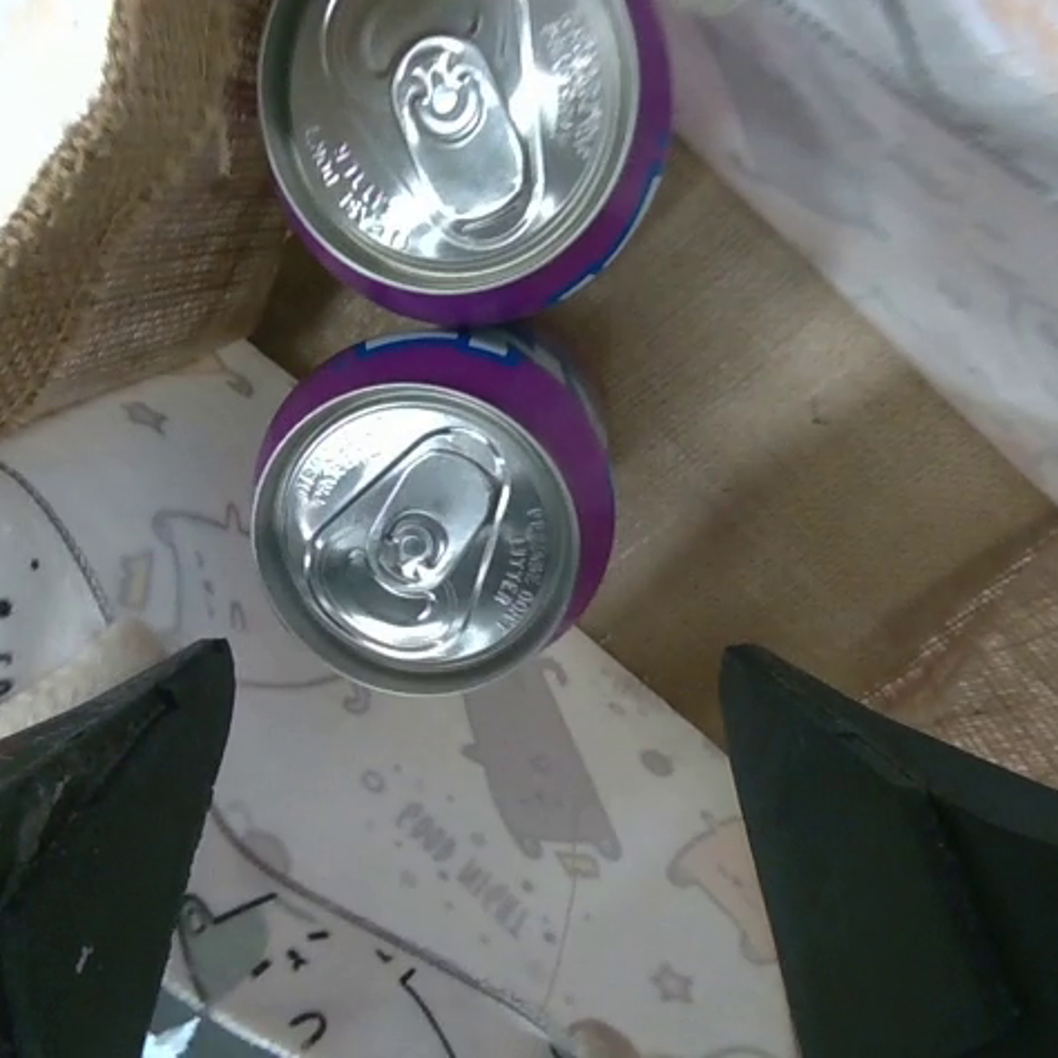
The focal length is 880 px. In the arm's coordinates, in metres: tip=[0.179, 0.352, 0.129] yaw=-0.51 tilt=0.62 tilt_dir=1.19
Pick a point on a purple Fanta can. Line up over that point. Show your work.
Purple Fanta can: at (434, 512)
Spot straight below the gripper: (477, 648)
Gap right in the image ~ -0.006 m
Gap up in the image ~ 0.024 m
Image right, in the arm's axes = (cos(yaw), sin(yaw)) = (cos(-0.51), sin(-0.51)) = (0.873, -0.488)
Image up, in the arm's axes = (-sin(yaw), cos(yaw)) = (0.488, 0.873)
Move = gap right * image right + gap up * image up = -0.006 * (0.873, -0.488) + 0.024 * (0.488, 0.873) = (0.006, 0.024) m
New position = tip + move = (0.179, 0.352) + (0.006, 0.024) = (0.185, 0.376) m
Length of the move = sqrt(0.006**2 + 0.024**2) = 0.025 m
Already lined up (within 0.02 m)? 0.025 >= 0.02, so no
